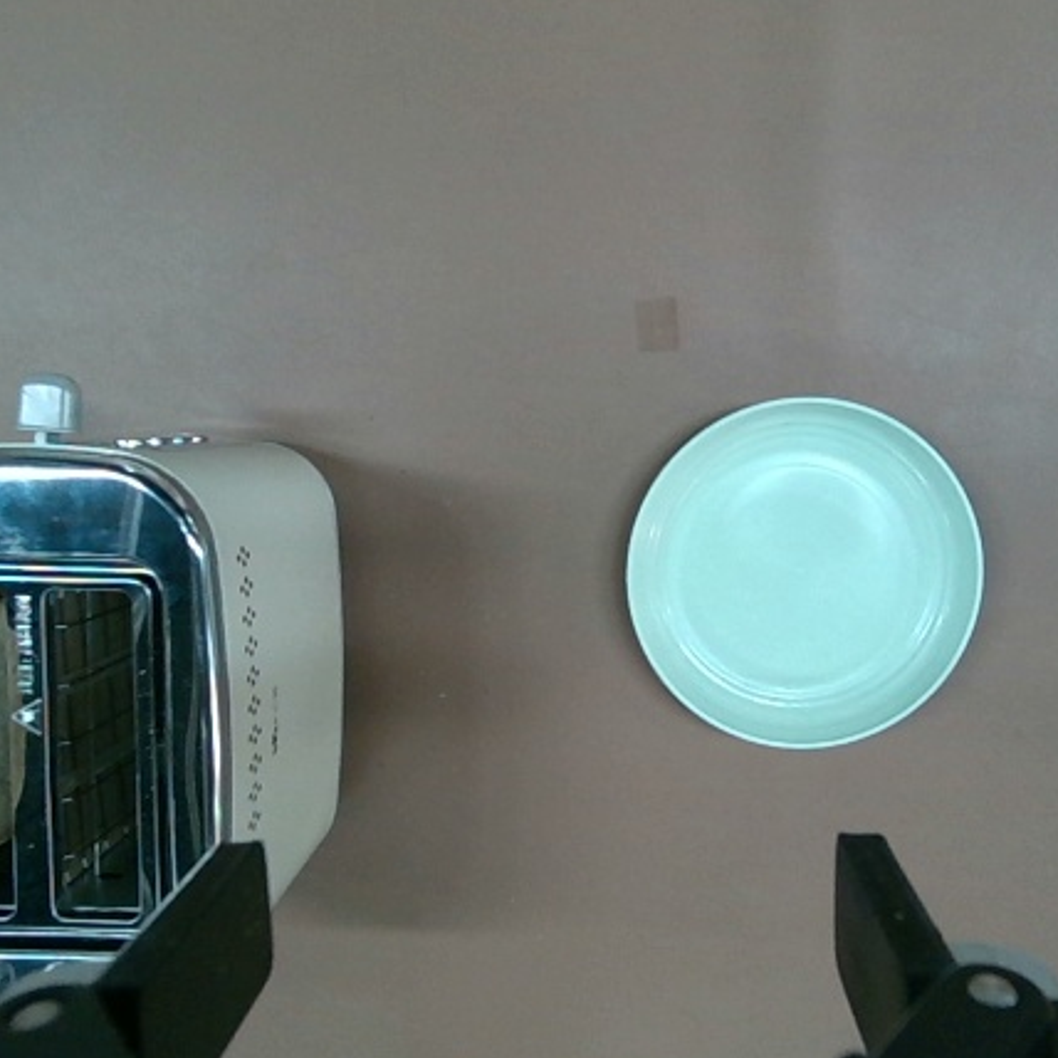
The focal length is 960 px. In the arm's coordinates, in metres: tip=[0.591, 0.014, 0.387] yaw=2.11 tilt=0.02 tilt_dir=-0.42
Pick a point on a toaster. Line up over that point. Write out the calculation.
Toaster: at (161, 572)
Spot straight below the gripper: (615, 534)
Offset right in the image ~ -0.174 m
Offset up in the image ~ 0.015 m, ignoring height (the point only appears below the landing spot because of the viewpoint)
Image right, in the arm's axes = (cos(yaw), sin(yaw)) = (cos(2.11), sin(2.11)) = (-0.513, 0.858)
Image up, in the arm's axes = (-sin(yaw), cos(yaw)) = (-0.858, -0.513)
Move = offset right * image right + offset up * image up = -0.174 * (-0.513, 0.858) + 0.015 * (-0.858, -0.513) = (0.076, -0.157) m
Target = tip + move = (0.591, 0.014) + (0.076, -0.157) = (0.667, -0.143) m
Length of the move = sqrt(0.076**2 + (-0.157)**2) = 0.174 m
Lined up to begin with (within 0.02 m)? 0.174 >= 0.02, so no
